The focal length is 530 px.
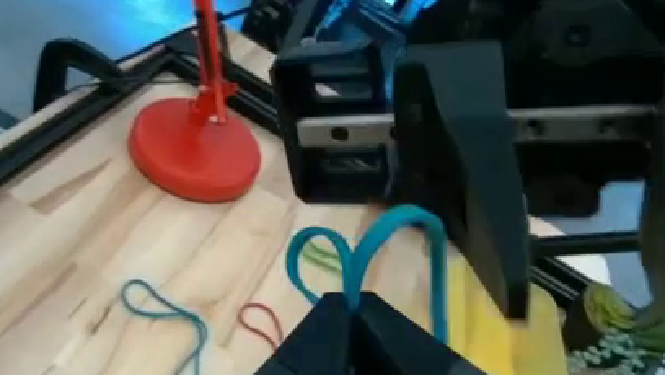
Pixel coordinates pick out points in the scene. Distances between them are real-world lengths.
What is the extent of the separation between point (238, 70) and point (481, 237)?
0.662m

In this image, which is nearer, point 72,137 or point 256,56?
point 72,137

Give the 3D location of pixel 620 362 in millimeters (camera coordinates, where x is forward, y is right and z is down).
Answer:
(620, 338, 207)

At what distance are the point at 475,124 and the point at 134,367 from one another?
0.362 metres

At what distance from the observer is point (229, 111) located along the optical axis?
705 mm

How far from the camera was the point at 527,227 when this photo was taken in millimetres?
111

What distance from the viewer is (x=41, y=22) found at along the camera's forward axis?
203.8 cm

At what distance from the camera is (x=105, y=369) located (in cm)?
38.9

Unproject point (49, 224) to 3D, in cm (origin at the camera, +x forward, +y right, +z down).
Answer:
(45.6, -25.2, 3.3)

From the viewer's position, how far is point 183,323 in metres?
0.448

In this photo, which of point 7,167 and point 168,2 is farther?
point 168,2

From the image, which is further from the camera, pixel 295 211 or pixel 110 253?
pixel 295 211

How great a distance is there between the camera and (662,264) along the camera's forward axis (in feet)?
0.346

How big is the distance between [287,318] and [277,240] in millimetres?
99

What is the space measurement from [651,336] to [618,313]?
0.134ft

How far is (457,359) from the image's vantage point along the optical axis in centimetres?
7.5

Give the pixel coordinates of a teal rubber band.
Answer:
[356,253]

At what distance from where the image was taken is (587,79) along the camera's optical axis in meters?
0.161
